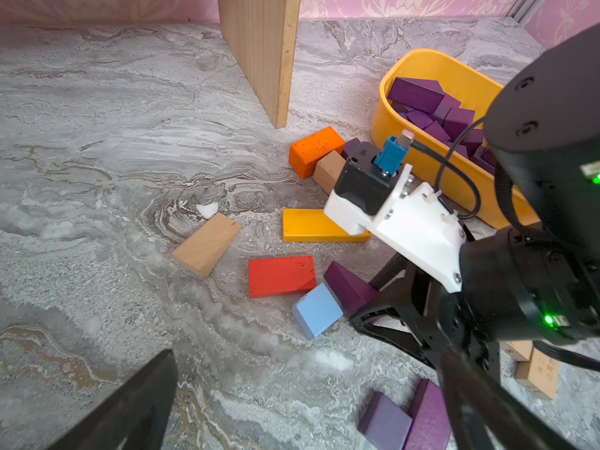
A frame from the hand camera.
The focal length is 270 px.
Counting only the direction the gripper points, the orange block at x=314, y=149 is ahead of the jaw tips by 23 centimeters.
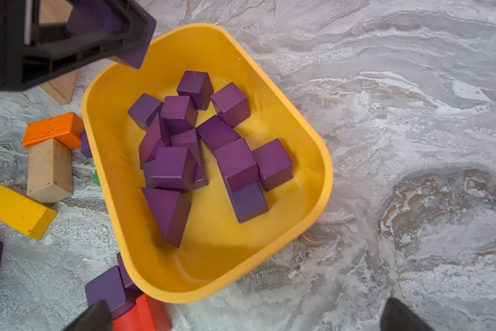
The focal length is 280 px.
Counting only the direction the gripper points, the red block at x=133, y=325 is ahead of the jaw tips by 8 centimeters.
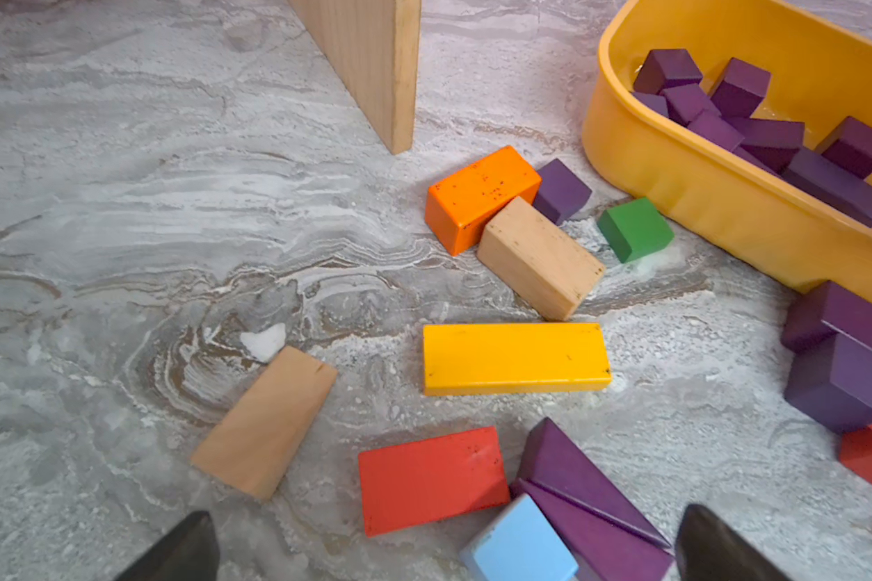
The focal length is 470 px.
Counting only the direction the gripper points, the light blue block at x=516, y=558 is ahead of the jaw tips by 4 centimeters.
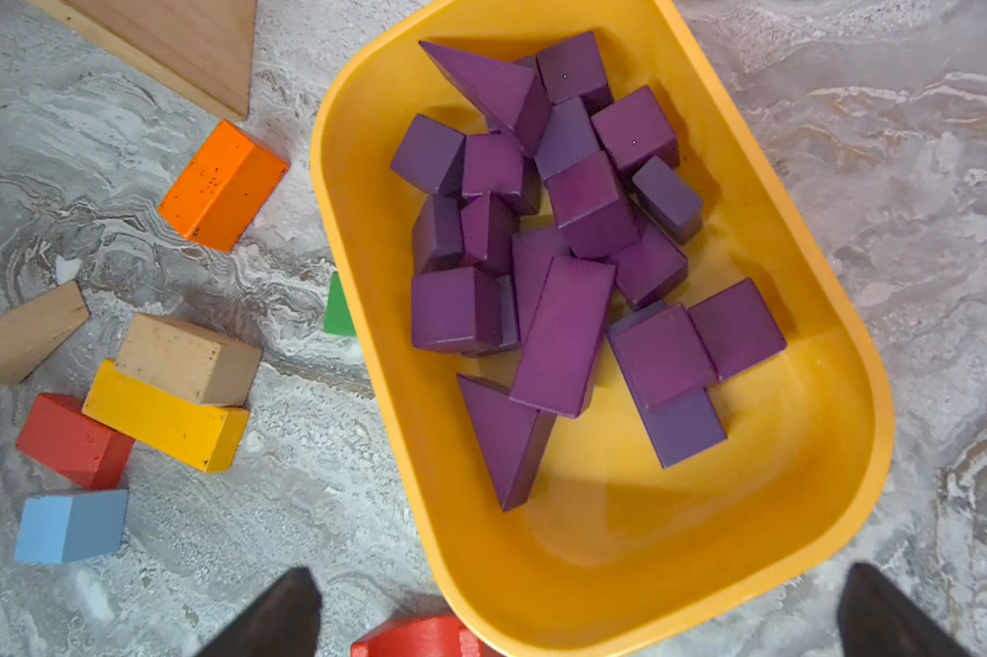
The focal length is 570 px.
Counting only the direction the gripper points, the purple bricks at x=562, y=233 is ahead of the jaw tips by 16 centimeters.
